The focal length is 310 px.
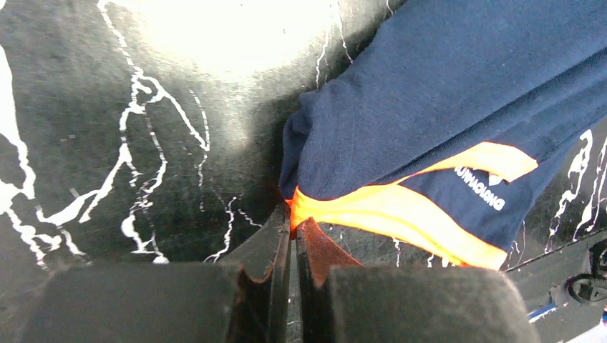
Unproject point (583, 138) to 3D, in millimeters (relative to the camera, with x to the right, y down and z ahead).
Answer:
(224, -28, 239)

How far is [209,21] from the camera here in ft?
0.40

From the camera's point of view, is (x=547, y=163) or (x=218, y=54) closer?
(x=218, y=54)

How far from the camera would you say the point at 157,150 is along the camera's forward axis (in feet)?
0.42

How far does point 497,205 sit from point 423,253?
0.06 metres

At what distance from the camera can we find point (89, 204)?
12.5 cm

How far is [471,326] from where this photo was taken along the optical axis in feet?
0.10

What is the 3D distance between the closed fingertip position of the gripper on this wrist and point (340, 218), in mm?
27

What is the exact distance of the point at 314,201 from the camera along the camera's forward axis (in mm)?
125

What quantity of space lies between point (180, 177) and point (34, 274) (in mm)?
70

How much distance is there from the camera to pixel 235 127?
0.14 m

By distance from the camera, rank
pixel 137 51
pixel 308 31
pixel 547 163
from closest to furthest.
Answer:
pixel 137 51, pixel 308 31, pixel 547 163

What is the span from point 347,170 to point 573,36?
0.12m

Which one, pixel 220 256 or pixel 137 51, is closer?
pixel 137 51

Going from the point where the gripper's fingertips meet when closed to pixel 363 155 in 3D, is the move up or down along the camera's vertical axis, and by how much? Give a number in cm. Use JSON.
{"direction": "up", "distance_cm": 2.5}

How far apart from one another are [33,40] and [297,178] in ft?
0.35

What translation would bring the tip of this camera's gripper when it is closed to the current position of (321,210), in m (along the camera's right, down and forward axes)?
(0.014, -0.001, -0.004)

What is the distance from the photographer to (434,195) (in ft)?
0.60

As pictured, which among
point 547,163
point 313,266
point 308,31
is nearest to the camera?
point 313,266

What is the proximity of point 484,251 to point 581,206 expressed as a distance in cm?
14.1

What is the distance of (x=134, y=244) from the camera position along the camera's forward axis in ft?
0.45

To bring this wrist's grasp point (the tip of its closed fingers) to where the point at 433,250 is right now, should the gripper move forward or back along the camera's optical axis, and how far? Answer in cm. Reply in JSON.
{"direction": "forward", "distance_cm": 4.2}

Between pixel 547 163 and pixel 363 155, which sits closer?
pixel 363 155

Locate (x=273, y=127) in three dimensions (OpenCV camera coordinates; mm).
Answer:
(-12, -22, 145)

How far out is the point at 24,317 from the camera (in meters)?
0.13

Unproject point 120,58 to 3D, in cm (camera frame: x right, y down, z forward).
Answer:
(-6.7, -4.4, 11.6)

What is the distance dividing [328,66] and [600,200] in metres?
0.30
